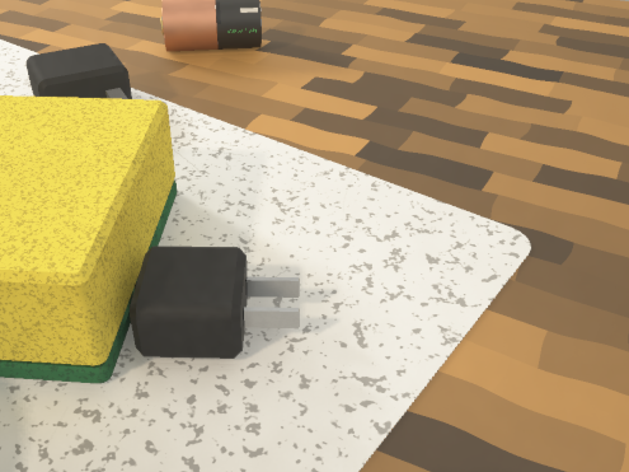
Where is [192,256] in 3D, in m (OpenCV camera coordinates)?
(-0.034, 0.006, 0.188)

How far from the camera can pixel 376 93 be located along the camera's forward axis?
0.323 meters

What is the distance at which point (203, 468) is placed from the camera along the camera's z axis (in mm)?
156

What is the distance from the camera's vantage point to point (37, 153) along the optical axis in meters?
0.198

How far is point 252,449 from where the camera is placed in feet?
0.529

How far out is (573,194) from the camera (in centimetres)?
25.8

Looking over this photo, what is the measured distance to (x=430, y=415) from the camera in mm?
173

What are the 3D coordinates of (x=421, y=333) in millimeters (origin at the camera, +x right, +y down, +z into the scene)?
(30, 28, 195)

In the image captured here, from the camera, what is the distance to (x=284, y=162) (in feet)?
0.886

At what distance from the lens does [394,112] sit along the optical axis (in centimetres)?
30.8

